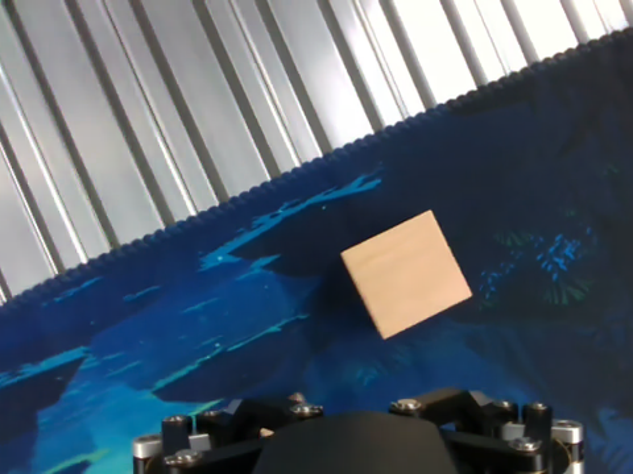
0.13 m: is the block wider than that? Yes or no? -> no
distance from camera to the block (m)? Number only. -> 0.361
